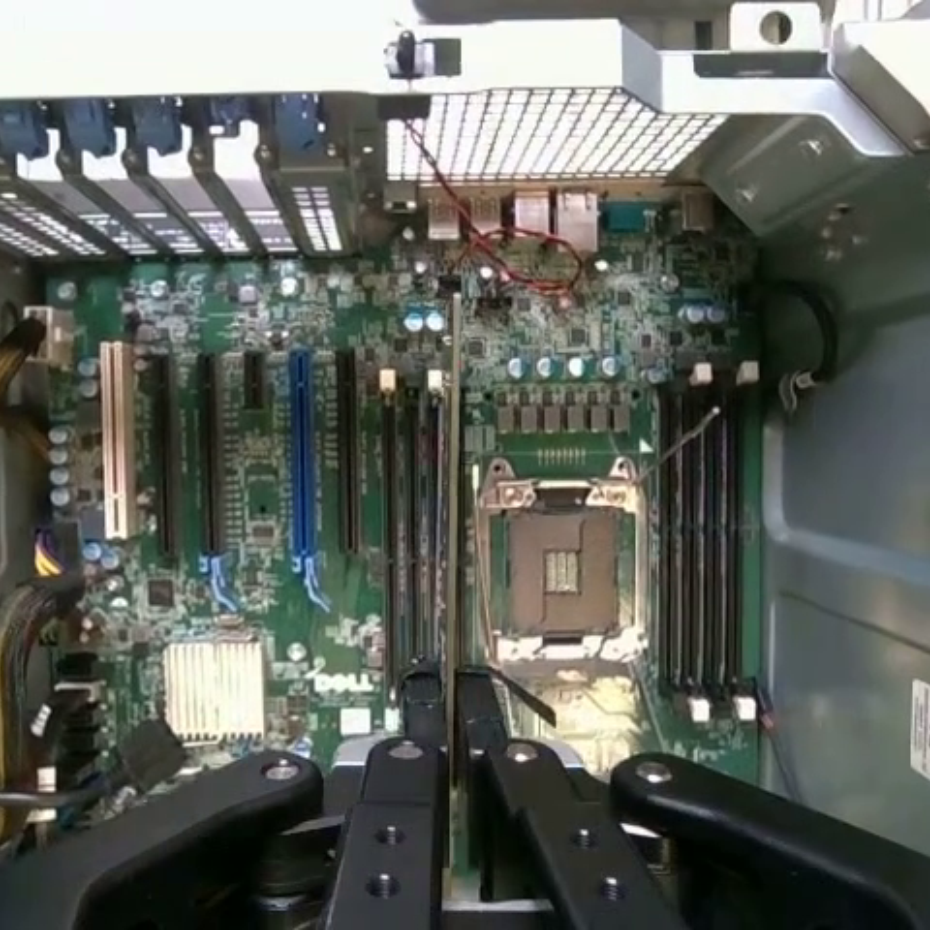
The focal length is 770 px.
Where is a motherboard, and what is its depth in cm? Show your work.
Pixel: (330, 473)
Endpoints: (49, 491), (758, 491)
Size in pixels = 758 − 49 = 709 px
Real size ≈ 31.7 cm
Depth = focal length × real size ÷ size in pixels = 770 × 31.7 ÷ 709 = 34.4 cm
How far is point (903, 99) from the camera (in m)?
0.196
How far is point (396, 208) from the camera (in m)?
0.316
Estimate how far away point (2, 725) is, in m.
0.268
